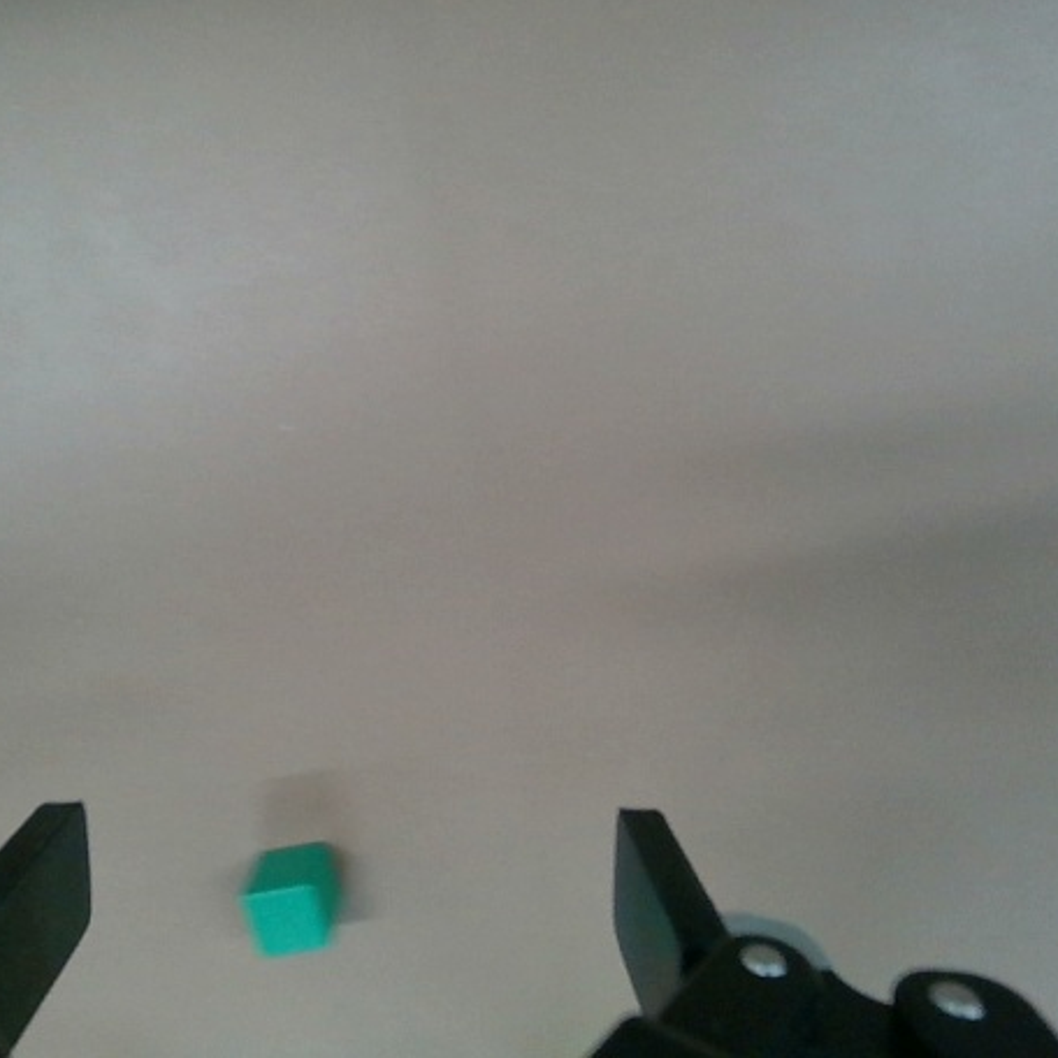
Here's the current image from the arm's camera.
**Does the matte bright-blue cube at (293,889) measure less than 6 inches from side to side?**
Yes

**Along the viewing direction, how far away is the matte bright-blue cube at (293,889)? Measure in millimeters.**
Roughly 580 millimeters.

